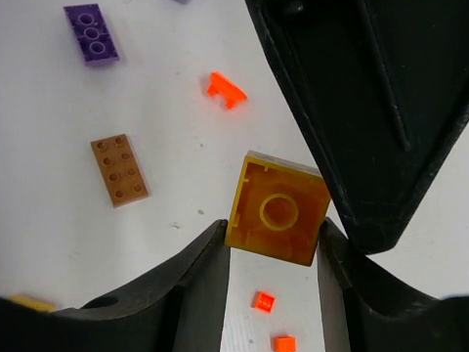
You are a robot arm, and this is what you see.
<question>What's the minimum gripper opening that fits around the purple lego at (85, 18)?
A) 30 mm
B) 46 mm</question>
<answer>A)</answer>
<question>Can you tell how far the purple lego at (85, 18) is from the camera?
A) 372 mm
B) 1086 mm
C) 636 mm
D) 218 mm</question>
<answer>A)</answer>
